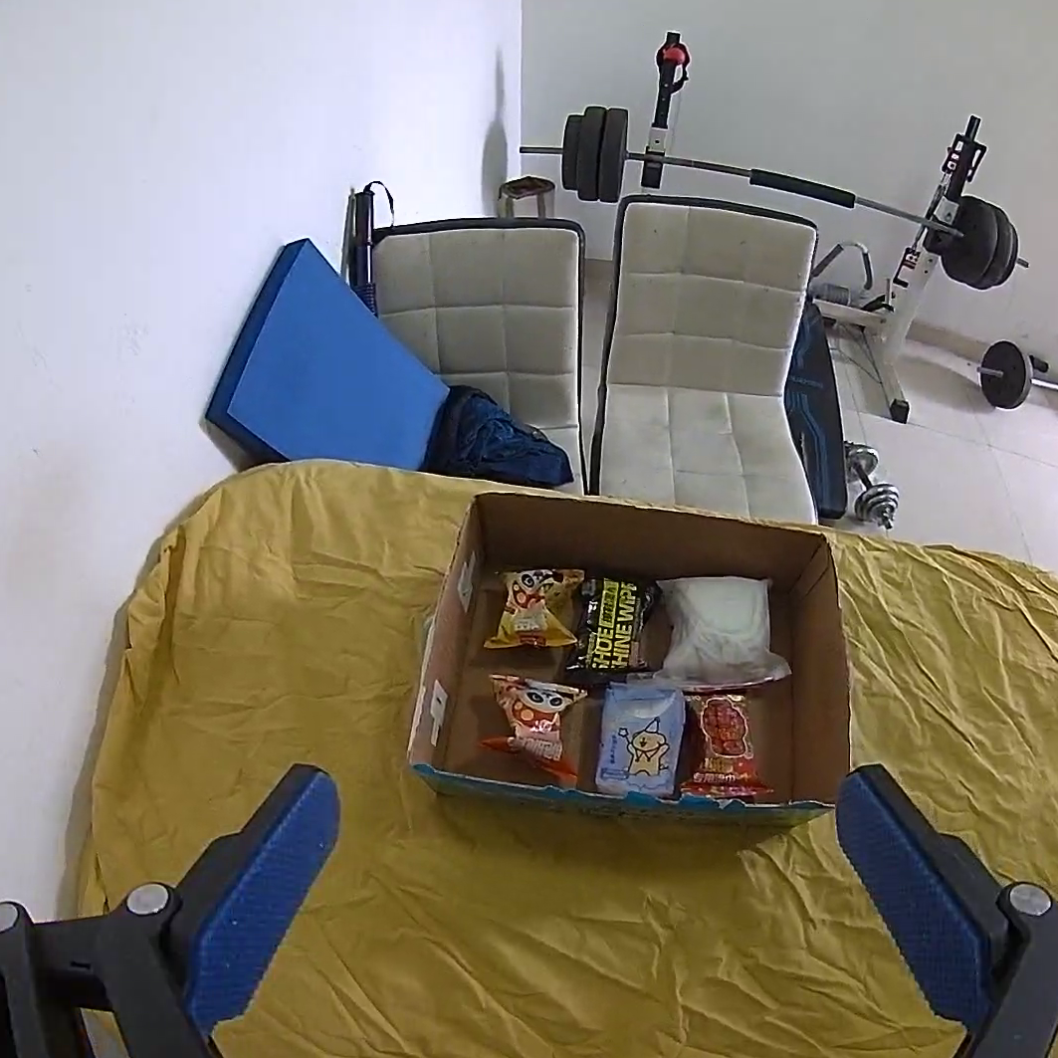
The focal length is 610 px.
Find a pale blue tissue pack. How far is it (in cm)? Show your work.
Location: (638, 739)
Edges: (635, 796), (647, 685)
Size in the image = sqrt((647 - 635)^2 + (796 - 685)^2) = 112 px
Physical size ≈ 9.4 cm
Depth = focal length * physical size / size in the image = 610 * 9.4 / 112 = 51.2 cm
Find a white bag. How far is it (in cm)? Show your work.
Location: (721, 629)
Edges: (721, 577), (724, 686)
Size in the image = sqrt((724 - 721)^2 + (686 - 577)^2) = 109 px
Physical size ≈ 9.9 cm
Depth = focal length * physical size / size in the image = 610 * 9.9 / 109 = 55.4 cm
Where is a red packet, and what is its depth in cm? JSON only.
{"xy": [726, 746], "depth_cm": 49.5}
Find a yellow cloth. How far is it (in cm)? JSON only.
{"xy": [581, 960], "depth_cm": 42.8}
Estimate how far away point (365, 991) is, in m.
0.39
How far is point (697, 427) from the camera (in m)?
1.19
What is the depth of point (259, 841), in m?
0.08
